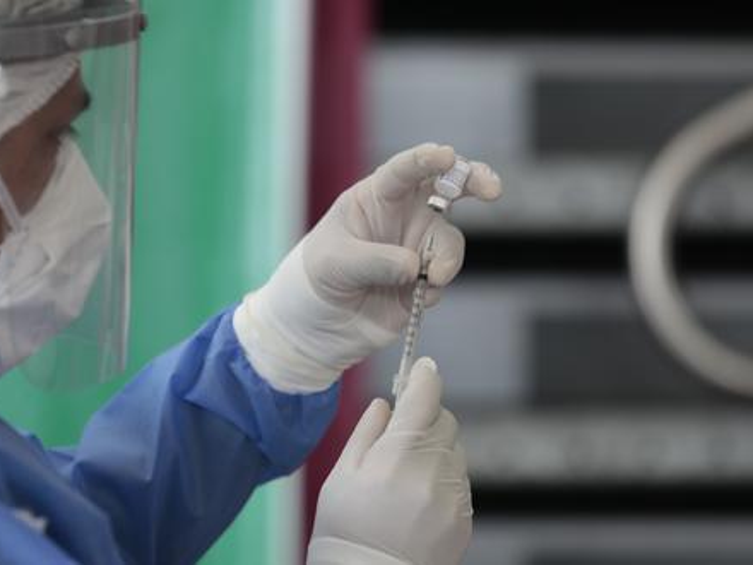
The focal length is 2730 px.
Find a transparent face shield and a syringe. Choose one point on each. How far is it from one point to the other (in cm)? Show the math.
Transparent face shield: at (76, 250), depth ≈ 155.8 cm
Syringe: at (416, 317), depth ≈ 155.8 cm
Difference across the image ≈ 19.8 cm
Depth difference = 155.8 − 155.8 = 0.0 cm
Distance = √(difference across the image² + depth difference²) = √(19.8² + 0.0²) = 19.8 cm
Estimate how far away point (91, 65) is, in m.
1.532
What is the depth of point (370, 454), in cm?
151.9
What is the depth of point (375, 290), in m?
1.606
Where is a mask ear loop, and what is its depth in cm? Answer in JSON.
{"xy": [0, 192], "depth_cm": 149.8}
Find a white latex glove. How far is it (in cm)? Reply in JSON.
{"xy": [355, 274], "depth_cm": 155.8}
